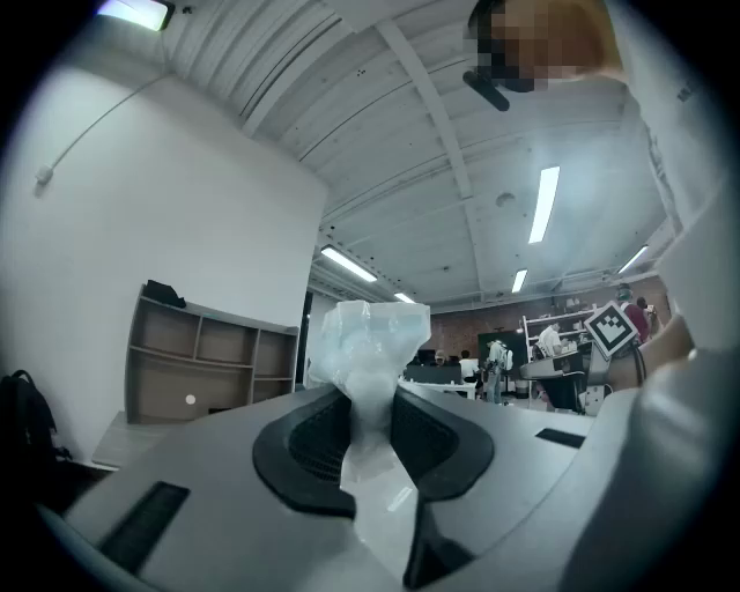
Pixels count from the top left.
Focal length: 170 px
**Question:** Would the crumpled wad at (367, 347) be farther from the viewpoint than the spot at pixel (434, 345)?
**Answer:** No.

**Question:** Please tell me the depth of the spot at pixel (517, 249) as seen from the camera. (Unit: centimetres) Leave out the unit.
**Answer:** 246

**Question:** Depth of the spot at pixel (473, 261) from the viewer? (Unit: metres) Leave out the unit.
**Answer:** 3.04

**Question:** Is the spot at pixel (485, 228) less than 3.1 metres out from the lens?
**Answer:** Yes.

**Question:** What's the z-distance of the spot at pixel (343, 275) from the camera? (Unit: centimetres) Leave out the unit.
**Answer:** 390

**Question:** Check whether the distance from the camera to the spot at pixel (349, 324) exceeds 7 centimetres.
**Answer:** Yes.

